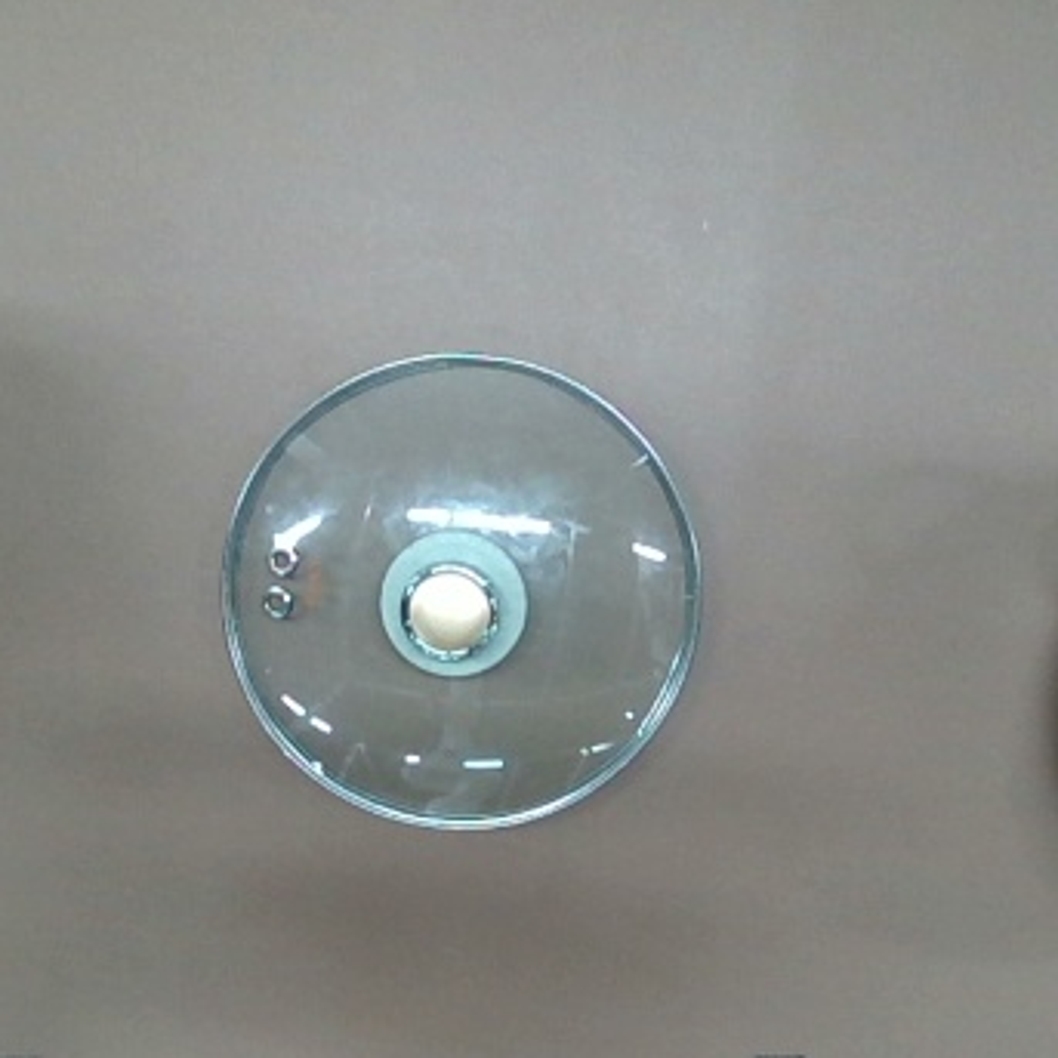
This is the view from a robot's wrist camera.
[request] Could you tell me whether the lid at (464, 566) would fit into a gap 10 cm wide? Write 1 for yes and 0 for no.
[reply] 0
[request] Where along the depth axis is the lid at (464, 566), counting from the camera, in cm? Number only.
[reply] 56.3
